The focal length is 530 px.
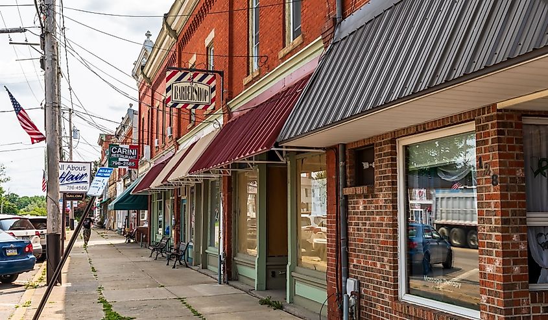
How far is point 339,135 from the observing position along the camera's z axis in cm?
712

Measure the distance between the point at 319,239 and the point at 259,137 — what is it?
207 cm

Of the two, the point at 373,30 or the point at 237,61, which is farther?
the point at 237,61

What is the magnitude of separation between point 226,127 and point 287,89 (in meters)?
3.91

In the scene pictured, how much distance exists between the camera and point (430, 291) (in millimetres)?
6207

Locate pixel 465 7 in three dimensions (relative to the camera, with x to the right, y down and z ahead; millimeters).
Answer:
(1626, -1291, 4516)

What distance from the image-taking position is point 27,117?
60.0ft

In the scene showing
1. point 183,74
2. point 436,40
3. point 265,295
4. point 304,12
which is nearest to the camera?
point 436,40

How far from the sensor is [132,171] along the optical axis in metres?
35.8

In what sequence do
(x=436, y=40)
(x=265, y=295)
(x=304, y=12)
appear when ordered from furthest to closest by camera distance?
(x=265, y=295) > (x=304, y=12) > (x=436, y=40)

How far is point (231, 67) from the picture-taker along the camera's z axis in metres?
13.9

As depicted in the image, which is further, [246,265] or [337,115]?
[246,265]

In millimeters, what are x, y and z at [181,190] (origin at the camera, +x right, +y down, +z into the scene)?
(-3522, 1166, 20391)

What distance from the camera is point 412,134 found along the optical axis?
643 centimetres

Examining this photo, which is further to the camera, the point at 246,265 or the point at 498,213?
the point at 246,265

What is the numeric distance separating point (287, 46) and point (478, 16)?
6030 mm

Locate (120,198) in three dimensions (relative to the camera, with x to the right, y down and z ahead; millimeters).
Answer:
(-8497, 2151, 29469)

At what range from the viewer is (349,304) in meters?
7.43

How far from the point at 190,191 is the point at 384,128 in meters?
13.3

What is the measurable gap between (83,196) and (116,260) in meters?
5.72

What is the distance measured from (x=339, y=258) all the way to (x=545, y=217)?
3.33m

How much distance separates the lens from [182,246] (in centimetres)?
1938

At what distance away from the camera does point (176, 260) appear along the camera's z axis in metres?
17.5
